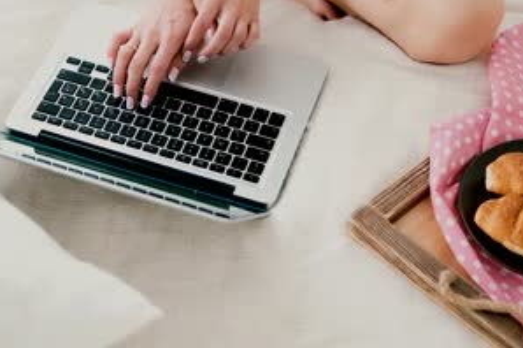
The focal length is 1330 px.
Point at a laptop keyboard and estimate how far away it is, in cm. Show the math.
Position in the image: (164, 122)
Edges: (46, 94), (272, 148)
Span in the image = sqrt((272 - 46)^2 + (148 - 94)^2) = 232 px
Physical span: about 25.8 cm
Depth = focal length * physical span / span in the image = 1330 * 25.8 / 232 = 147.9 cm
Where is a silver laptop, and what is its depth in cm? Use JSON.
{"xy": [164, 139], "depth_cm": 144.9}
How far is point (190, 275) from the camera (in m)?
1.394
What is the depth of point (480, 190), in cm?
140.0
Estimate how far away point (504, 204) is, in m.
1.353
